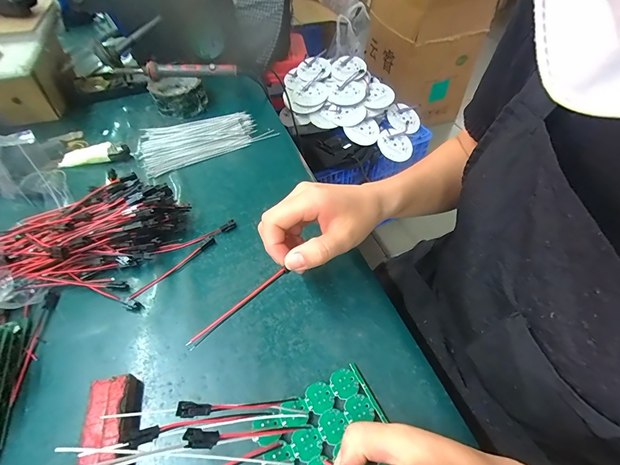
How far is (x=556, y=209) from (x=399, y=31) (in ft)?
4.718

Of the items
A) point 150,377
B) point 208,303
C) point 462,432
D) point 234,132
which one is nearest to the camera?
point 462,432

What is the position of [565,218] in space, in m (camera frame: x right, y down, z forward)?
(0.151, -0.008, 0.190)

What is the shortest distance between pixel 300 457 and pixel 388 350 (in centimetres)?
10.7

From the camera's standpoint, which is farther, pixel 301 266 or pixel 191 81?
pixel 191 81

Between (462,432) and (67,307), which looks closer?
(462,432)

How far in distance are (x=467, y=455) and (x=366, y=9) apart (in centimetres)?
209.2

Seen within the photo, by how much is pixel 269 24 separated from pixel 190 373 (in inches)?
46.46

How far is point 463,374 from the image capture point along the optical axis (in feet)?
1.149

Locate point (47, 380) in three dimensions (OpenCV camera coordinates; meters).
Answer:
(-0.223, 0.126, 0.273)

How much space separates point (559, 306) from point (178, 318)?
0.996 feet

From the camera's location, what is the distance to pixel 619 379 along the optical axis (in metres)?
0.188

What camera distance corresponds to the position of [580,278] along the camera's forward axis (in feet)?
0.617

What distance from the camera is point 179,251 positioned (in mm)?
355

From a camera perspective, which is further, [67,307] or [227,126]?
[227,126]

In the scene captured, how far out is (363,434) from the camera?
204 mm

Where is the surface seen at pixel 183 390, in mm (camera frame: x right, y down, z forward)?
(-104, 131, 266)

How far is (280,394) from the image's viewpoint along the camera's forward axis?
261 millimetres

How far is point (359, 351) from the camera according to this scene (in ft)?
0.919

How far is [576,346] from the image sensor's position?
8.07 inches

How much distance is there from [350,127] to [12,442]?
0.962 m

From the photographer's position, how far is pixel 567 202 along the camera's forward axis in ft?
0.611

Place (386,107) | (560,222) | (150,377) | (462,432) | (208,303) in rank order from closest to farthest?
(560,222), (462,432), (150,377), (208,303), (386,107)
